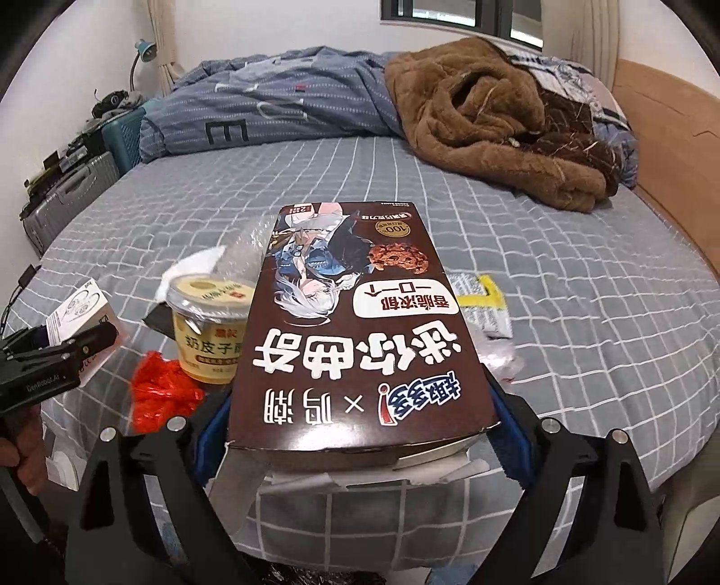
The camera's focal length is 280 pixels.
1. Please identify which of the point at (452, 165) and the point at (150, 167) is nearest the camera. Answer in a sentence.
Measured from the camera, the closer of the point at (452, 165) and the point at (150, 167) is the point at (452, 165).
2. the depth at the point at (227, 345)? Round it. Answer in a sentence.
Measured from the camera, the point at (227, 345) is 18 centimetres away.
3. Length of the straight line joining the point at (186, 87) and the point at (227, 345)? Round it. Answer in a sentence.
Going straight from the point at (186, 87) to the point at (227, 345) covers 112 centimetres.
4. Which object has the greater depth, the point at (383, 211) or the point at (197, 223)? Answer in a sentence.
Looking at the point at (383, 211) and the point at (197, 223), the one further back is the point at (197, 223).
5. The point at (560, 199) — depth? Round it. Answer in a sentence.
Looking through the camera, the point at (560, 199) is about 44 centimetres away.
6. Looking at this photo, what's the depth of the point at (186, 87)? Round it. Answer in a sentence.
The point at (186, 87) sits 66 centimetres from the camera.
